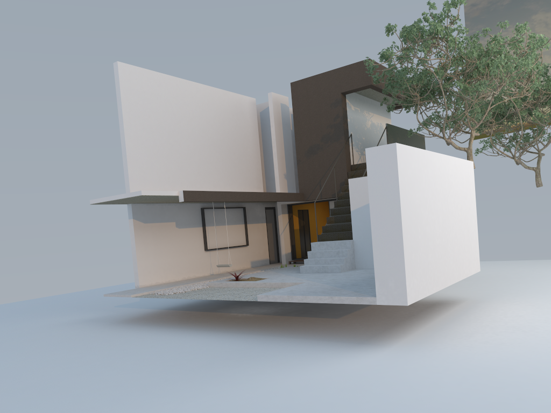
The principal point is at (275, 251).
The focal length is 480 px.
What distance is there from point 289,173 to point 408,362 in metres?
11.1

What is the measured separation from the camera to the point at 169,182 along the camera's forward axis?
13.2 metres

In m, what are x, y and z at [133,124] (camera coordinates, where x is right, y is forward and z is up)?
(-3.69, 12.37, 3.31)

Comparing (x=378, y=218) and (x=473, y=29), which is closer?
(x=378, y=218)

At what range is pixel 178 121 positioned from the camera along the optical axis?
1361 cm

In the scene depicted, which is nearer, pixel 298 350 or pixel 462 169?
pixel 298 350

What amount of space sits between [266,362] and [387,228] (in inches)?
104

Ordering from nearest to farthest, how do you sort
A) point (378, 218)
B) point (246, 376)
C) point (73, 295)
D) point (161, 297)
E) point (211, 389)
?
point (211, 389) → point (246, 376) → point (378, 218) → point (161, 297) → point (73, 295)

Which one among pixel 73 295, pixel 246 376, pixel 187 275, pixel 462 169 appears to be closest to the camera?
pixel 246 376

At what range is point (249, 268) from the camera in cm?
1587

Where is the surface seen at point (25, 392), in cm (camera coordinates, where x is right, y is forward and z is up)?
(-336, 639, -190)

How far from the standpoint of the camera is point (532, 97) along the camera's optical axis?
1553 centimetres

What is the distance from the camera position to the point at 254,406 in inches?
204

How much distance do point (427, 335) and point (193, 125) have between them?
953 cm

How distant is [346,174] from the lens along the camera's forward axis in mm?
14143

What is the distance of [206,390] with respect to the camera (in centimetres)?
587

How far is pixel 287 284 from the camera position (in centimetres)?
1018

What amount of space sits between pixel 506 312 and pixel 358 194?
4.38m

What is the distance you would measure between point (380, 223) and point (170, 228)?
763 centimetres

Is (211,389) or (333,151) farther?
(333,151)

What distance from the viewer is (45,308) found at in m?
15.3

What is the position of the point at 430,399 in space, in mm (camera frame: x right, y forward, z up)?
(1620, 4958, -1550)

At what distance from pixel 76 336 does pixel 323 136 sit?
8948 mm
